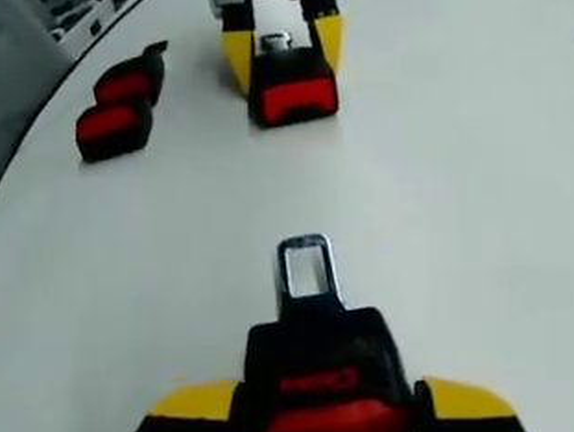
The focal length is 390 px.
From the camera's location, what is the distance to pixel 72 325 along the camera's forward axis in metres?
0.158

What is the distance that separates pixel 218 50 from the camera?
1.138 ft

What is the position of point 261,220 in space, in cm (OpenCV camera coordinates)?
(-1.2, 0.2, 18.7)

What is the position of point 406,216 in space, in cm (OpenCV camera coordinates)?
(5.5, 0.0, 17.5)

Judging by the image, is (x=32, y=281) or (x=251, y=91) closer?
(x=32, y=281)

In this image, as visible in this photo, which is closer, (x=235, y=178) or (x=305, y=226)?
(x=305, y=226)

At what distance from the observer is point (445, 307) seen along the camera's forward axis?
0.462ft

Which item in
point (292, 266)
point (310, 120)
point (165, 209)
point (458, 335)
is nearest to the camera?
point (458, 335)

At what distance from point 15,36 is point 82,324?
406 mm

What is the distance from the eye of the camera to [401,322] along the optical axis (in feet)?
0.460

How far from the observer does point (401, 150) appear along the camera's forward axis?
20.9 centimetres

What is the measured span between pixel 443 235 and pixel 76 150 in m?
0.255

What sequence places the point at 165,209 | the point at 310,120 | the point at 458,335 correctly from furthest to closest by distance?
the point at 310,120
the point at 165,209
the point at 458,335

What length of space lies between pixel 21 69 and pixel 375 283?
467 millimetres

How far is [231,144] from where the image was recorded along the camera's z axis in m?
0.232

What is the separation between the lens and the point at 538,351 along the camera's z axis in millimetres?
120

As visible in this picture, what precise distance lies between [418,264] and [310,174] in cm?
7.6

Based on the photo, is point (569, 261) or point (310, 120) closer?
point (569, 261)

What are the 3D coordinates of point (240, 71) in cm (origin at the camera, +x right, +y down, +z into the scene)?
(-3.2, -9.8, 25.2)

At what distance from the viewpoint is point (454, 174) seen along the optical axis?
19.0 cm

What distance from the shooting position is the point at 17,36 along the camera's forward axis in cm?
35.5

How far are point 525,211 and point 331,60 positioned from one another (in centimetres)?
16.0

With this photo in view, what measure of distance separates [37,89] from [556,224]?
1.704ft
